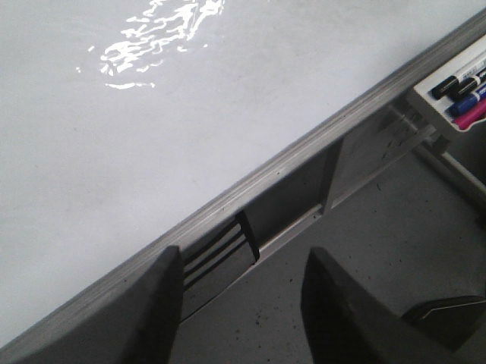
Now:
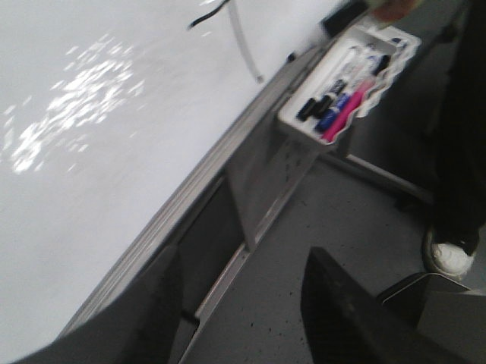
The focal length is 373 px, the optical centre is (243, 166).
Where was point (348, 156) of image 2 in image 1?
[444, 154]
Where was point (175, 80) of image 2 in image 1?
[351, 11]
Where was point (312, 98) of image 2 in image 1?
[454, 77]
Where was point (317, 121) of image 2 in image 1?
[451, 103]
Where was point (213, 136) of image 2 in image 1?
[364, 83]
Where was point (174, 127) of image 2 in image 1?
[333, 61]
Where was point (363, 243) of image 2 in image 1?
[428, 246]
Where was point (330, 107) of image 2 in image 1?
[473, 92]
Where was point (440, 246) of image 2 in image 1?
out of view
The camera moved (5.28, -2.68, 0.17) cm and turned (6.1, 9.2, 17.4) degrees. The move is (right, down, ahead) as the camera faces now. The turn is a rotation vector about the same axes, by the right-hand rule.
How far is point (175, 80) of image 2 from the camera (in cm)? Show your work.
In image 1: (351, 11)
Lens distortion: small
Corrected for the turn = (351, 11) rotated by (-6.1, -9.2, -17.4) degrees = (245, 44)
Disparity in x = 245 - 175 = 70 px
Pixels from centre = 245 - 243 = 2 px
Depth = (focal length * move right - pixels from centre * move ahead) / disparity = (373 * 5.28 - 2 * 0.17) / 70 = (1969.44 - 0.34) / 70 = 1969.1 / 70 = 28.1 cm
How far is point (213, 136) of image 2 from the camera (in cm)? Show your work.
In image 1: (364, 83)
Lens distortion: small
Corrected for the turn = (364, 83) rotated by (-6.1, -9.2, -17.4) degrees = (277, 104)
Disparity in x = 277 - 213 = 64 px
Pixels from centre = 277 - 243 = 34 px
Depth = (focal length * move right - pixels from centre * move ahead) / disparity = (373 * 5.28 - 34 * 0.17) / 64 = (1969.44 - 5.78) / 64 = 1963.66 / 64 = 30.7 cm
